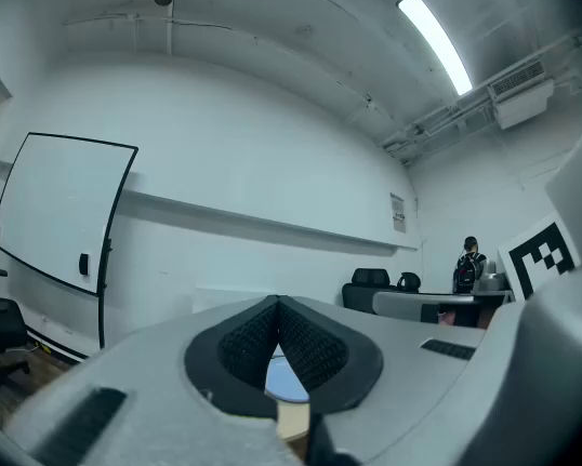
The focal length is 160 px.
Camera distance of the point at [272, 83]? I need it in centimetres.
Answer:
145.9 cm.
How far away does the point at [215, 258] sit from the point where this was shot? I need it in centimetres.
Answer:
113.6 cm.
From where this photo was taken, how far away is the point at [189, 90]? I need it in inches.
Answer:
38.9 in.
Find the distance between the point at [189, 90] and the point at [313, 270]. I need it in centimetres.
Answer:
206.2 cm.
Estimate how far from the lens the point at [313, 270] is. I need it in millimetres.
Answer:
1520 mm.
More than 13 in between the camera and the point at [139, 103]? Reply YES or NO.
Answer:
YES.
